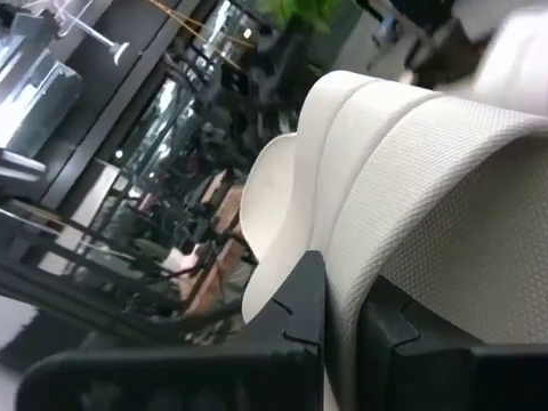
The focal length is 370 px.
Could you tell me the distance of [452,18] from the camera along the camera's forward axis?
606mm

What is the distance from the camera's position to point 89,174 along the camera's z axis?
3.487 m

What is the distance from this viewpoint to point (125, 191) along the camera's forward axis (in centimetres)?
346.6

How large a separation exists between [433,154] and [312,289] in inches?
1.56

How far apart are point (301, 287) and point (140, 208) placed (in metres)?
3.406

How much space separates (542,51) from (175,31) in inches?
171.78

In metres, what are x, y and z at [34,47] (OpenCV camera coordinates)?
(-1.737, -1.153, 2.828)

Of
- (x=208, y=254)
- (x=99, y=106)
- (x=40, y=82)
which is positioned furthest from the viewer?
(x=99, y=106)

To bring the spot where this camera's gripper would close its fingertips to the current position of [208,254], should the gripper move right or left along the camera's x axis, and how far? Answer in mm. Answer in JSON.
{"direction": "left", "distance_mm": 348}

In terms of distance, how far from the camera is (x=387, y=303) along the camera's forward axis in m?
0.071

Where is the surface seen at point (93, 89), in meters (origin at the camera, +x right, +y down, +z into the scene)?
(-1.700, -1.094, 3.631)

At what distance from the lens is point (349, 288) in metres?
0.079

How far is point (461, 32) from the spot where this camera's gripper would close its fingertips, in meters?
0.655

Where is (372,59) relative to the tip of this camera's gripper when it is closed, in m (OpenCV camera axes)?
(1.214, -1.833, 4.433)

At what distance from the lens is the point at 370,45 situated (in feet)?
15.898

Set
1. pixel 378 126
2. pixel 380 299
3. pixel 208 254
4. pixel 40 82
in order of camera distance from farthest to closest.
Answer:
1. pixel 40 82
2. pixel 208 254
3. pixel 378 126
4. pixel 380 299

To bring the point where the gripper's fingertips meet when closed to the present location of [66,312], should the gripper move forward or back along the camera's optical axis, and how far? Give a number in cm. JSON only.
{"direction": "forward", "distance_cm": 45.6}

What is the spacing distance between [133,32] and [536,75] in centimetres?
434.4

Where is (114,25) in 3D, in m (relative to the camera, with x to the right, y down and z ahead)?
(-1.587, -1.801, 3.825)

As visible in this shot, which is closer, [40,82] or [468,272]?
[468,272]

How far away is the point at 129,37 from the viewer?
12.641 feet

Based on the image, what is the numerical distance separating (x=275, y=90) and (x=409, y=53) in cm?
42.3

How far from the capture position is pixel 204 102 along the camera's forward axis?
48.4cm

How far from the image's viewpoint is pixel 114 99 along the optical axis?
3663 millimetres

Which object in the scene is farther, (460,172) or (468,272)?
(468,272)

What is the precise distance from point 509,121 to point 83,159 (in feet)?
12.664

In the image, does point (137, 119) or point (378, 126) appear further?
point (137, 119)
